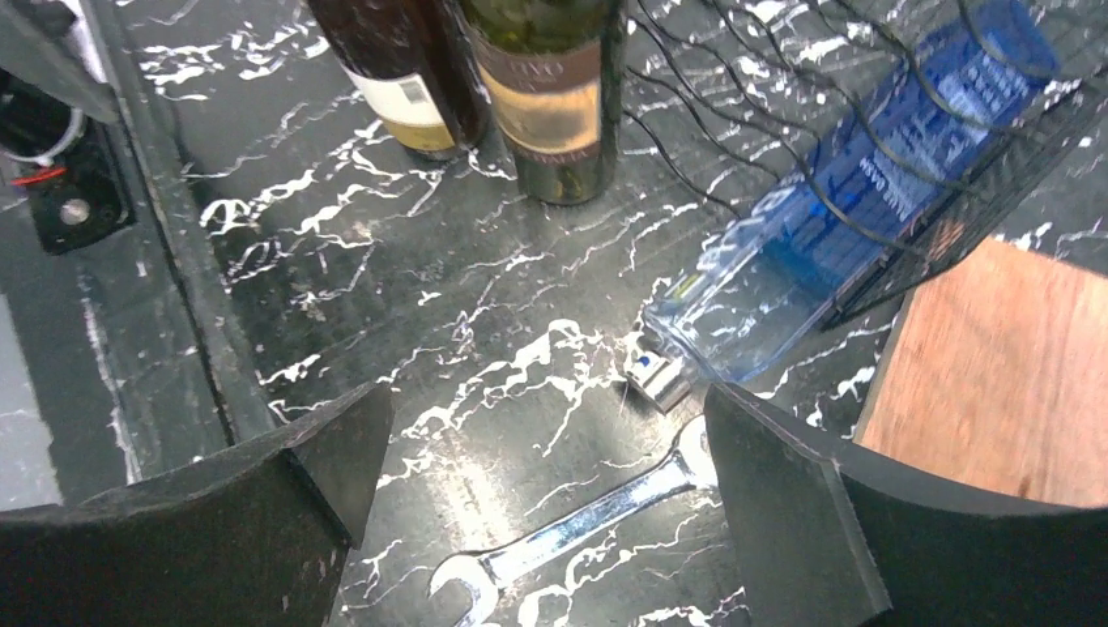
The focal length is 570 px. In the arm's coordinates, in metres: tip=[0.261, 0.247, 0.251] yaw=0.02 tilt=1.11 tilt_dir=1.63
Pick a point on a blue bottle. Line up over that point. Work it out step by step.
Blue bottle: at (740, 306)
Where the gripper would land: (571, 428)
Error right in the image ~ 0.094 m
Error up in the image ~ 0.061 m
Image right, in the arm's axes = (cos(yaw), sin(yaw)) = (cos(0.02), sin(0.02)) = (1.000, 0.020)
Image up, in the arm's axes = (-sin(yaw), cos(yaw)) = (-0.020, 1.000)
Move = error right * image right + error up * image up = 0.094 * (1.000, 0.020) + 0.061 * (-0.020, 1.000) = (0.093, 0.063) m
Goal = tip + move = (0.261, 0.247) + (0.093, 0.063) = (0.354, 0.310) m
Length of the move = sqrt(0.093**2 + 0.063**2) = 0.112 m
Lined up already (within 0.02 m)? 0.112 >= 0.02, so no
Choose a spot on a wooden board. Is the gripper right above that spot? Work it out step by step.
Wooden board: at (987, 410)
Where the gripper would land: (571, 428)
Error right in the image ~ 0.256 m
Error up in the image ~ 0.008 m
Image right, in the arm's axes = (cos(yaw), sin(yaw)) = (cos(0.02), sin(0.02)) = (1.000, 0.020)
Image up, in the arm's axes = (-sin(yaw), cos(yaw)) = (-0.020, 1.000)
Move = error right * image right + error up * image up = 0.256 * (1.000, 0.020) + 0.008 * (-0.020, 1.000) = (0.256, 0.013) m
Goal = tip + move = (0.261, 0.247) + (0.256, 0.013) = (0.517, 0.260) m
Length of the move = sqrt(0.256**2 + 0.013**2) = 0.256 m
Lined up (within 0.02 m)? 0.256 >= 0.02, so no
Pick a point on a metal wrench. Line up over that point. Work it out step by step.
Metal wrench: at (486, 571)
Where the gripper would land: (571, 428)
Error right in the image ~ -0.054 m
Error up in the image ~ -0.088 m
Image right, in the arm's axes = (cos(yaw), sin(yaw)) = (cos(0.02), sin(0.02)) = (1.000, 0.020)
Image up, in the arm's axes = (-sin(yaw), cos(yaw)) = (-0.020, 1.000)
Move = error right * image right + error up * image up = -0.054 * (1.000, 0.020) + (-0.088) * (-0.020, 1.000) = (-0.052, -0.089) m
Goal = tip + move = (0.261, 0.247) + (-0.052, -0.089) = (0.209, 0.158) m
Length of the move = sqrt((-0.052)**2 + (-0.089)**2) = 0.103 m
Lined up already (within 0.02 m)? 0.103 >= 0.02, so no
